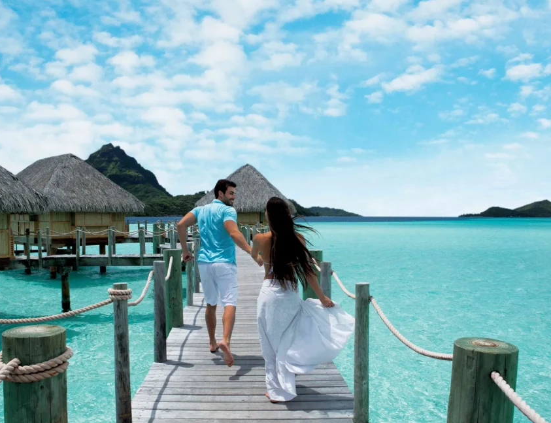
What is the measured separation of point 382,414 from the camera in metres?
6.94

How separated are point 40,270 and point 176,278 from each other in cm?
1991

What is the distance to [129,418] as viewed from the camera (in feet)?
9.84

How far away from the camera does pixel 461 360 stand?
5.58 feet

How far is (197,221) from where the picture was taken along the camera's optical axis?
4464mm

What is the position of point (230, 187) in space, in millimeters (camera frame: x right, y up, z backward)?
(-471, 239, -4182)

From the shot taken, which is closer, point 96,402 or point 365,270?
point 96,402

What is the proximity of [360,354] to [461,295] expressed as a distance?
1623 centimetres

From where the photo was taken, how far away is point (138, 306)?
13697 mm

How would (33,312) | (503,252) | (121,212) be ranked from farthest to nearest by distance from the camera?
(503,252), (121,212), (33,312)

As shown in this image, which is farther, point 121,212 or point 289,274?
point 121,212

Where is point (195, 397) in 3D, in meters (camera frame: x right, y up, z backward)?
(-0.72, -1.67, -3.56)

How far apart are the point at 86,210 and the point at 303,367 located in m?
18.7

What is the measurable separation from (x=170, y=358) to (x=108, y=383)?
421cm

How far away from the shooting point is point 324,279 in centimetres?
459

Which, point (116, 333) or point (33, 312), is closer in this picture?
point (116, 333)

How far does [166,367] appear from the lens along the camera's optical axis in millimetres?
4263

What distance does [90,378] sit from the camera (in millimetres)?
7875

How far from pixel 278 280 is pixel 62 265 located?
12.2 metres

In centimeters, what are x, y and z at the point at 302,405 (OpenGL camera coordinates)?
(23, -166, -344)

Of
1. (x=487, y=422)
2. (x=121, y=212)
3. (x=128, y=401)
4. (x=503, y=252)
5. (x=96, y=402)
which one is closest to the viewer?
(x=487, y=422)

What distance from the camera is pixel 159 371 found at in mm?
4154

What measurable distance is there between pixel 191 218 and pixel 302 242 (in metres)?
1.59
